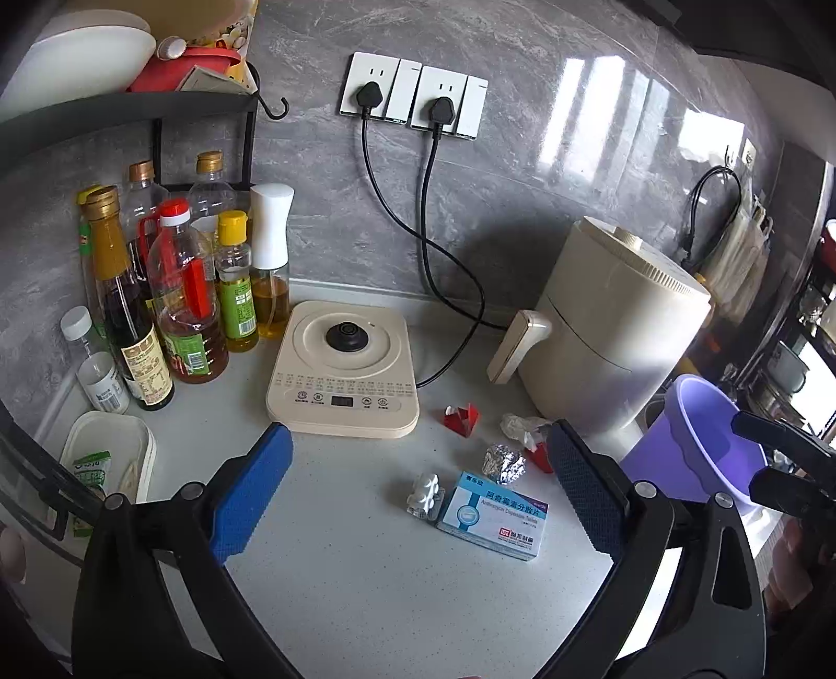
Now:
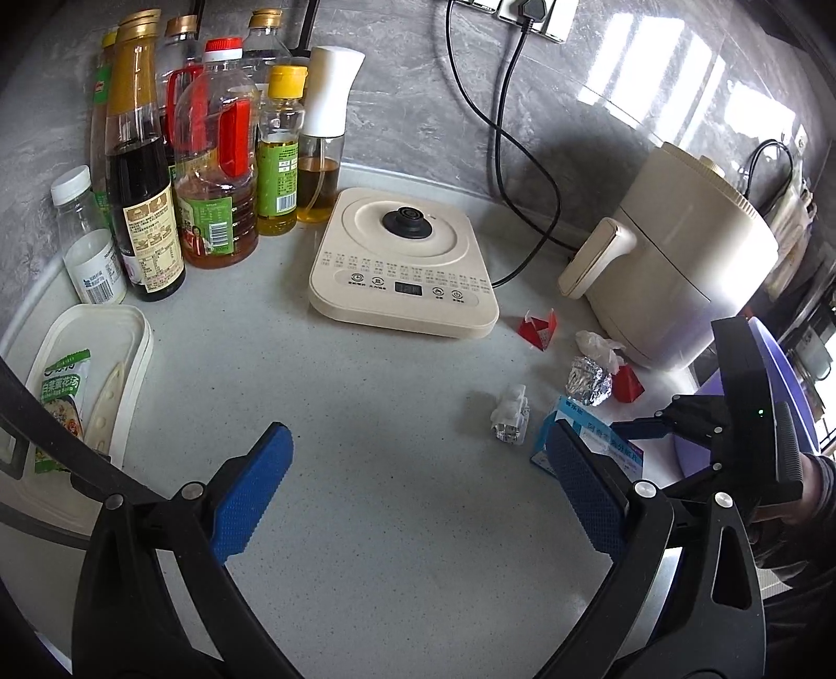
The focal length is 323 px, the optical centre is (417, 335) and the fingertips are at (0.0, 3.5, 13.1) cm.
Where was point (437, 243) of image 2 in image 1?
[371, 353]
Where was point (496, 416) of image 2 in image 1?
[410, 501]
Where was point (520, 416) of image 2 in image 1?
[428, 500]
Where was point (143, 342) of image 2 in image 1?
[149, 446]
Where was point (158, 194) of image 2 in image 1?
[145, 337]
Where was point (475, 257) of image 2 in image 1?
[404, 361]
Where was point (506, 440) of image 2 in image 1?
[421, 517]
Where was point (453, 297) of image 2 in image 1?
[379, 405]
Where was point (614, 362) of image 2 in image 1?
[530, 441]
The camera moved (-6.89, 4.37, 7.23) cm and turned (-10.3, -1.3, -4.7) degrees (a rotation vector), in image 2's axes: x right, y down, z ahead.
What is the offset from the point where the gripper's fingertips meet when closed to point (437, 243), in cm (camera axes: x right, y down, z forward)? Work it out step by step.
Same point in image 1: (371, 353)
Lens distortion: small
Corrected for the turn = (371, 353) rotated by (10.3, 1.3, 4.7) degrees = (379, 291)
Shift in x = 379 - 437 = -58 px
Pixels from centre = 379 - 417 = -38 px
Depth = (focal length * move right - pixels from centre * move ahead) / shift = (323 * (-6.89) - (-38) * 7.23) / (-58) = (-2225.47 - (-274.74)) / (-58) = -1950.73 / (-58) = 33.6 cm
Right of the camera ~ 2.2 cm
Down from the camera ~ -9.8 cm
Offset = (right, down, depth) - fingertips = (2.2, -9.8, 33.6) - (0.0, 3.5, 13.1) = (2.2, -13.3, 20.5) cm
Between the fingers? no
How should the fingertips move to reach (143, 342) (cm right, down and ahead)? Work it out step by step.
Same point in image 1: (149, 446)
Lens distortion: too large to triangulate
Depth by eye ~ 17.7 cm
Right of the camera ~ -20.5 cm
Down from the camera ~ 0.6 cm
Offset = (right, down, depth) - fingertips = (-20.5, 0.6, 17.7) - (0.0, 3.5, 13.1) = (-20.5, -2.9, 4.6) cm
Between the fingers? no
